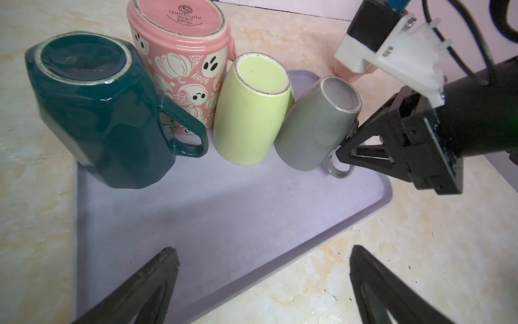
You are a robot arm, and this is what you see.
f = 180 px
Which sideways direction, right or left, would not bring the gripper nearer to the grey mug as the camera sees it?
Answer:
left
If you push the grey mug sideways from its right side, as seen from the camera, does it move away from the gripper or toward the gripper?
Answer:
toward the gripper
